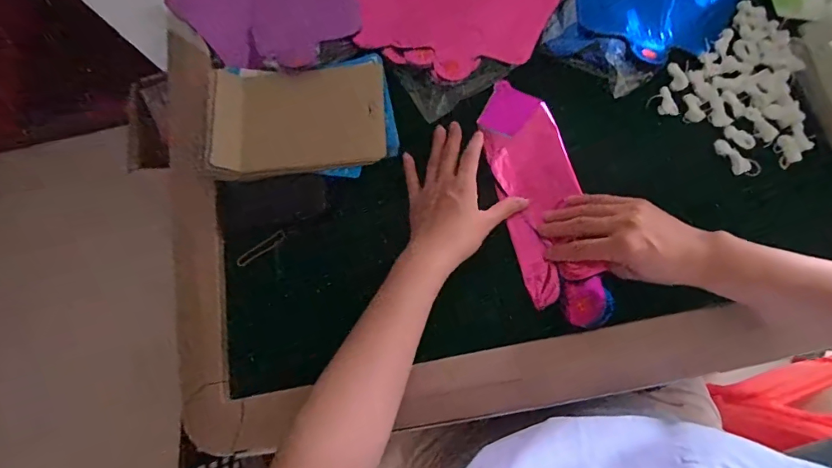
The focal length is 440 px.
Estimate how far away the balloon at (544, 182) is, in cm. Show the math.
Endpoints: (505, 80), (580, 328)
True size ≈ 26.5 cm
Size in pixels = sqrt((580 - 505)^2 + (328 - 80)^2) = 259 px
Depth = focal length * true size / size in pixels = 440 * 26.5 / 259 = 45.0 cm
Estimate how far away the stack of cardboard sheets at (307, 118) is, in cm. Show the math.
Endpoints: (208, 127), (385, 114)
True size ≈ 19.1 cm
Size in pixels = sqrt((385 - 208)^2 + (127 - 114)^2) = 177 px
Depth = focal length * true size / size in pixels = 440 * 19.1 / 177 = 47.5 cm
